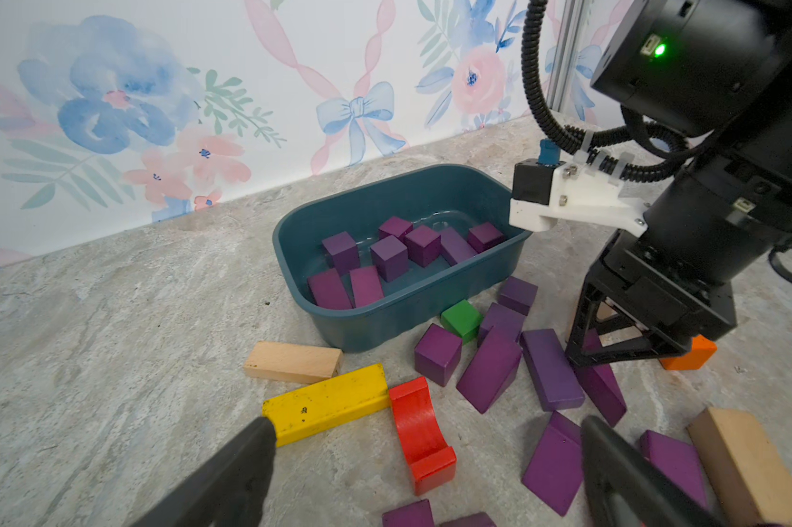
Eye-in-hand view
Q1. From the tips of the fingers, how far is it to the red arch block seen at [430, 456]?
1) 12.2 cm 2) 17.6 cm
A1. 1)

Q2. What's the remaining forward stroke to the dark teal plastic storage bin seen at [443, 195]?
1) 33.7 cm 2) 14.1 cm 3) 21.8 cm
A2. 1)

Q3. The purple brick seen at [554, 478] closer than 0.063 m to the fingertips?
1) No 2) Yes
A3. 1)

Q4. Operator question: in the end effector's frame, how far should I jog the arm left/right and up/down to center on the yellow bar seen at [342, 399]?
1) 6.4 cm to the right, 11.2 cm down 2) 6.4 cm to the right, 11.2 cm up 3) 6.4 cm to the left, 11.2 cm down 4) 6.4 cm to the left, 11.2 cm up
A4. 3)

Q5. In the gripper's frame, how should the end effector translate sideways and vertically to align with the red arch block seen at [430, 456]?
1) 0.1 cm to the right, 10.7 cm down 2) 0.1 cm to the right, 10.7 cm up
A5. 1)

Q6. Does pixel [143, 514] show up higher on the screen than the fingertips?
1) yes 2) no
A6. 2)

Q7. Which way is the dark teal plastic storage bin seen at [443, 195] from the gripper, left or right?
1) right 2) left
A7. 1)

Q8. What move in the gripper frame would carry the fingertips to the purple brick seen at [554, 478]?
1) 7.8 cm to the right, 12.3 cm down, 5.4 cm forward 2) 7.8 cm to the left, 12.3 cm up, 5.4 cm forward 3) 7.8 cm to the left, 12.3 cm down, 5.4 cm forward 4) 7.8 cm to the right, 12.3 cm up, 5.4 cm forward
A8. 1)

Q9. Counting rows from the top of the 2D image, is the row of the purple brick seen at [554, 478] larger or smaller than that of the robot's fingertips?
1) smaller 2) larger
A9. 2)

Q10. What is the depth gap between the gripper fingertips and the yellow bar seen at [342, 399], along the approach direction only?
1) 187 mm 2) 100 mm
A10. 2)

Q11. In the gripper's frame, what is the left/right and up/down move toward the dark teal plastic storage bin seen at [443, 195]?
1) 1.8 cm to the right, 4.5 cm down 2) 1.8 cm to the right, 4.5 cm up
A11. 1)

